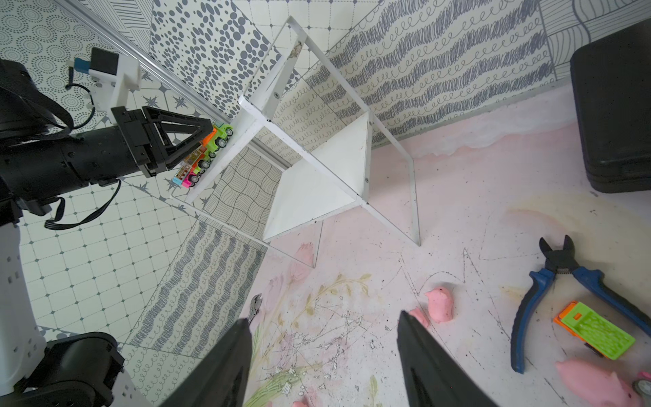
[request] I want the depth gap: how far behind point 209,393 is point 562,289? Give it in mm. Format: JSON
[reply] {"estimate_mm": 195}
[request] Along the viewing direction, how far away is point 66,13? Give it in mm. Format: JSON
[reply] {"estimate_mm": 602}
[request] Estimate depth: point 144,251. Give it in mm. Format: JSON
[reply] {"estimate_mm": 658}
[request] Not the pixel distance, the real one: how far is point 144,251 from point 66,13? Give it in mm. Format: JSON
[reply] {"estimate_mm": 623}
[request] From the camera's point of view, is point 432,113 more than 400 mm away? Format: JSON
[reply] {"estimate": true}
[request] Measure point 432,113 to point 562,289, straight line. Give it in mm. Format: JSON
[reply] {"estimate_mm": 384}
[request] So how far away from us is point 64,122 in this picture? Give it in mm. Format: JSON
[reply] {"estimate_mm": 248}
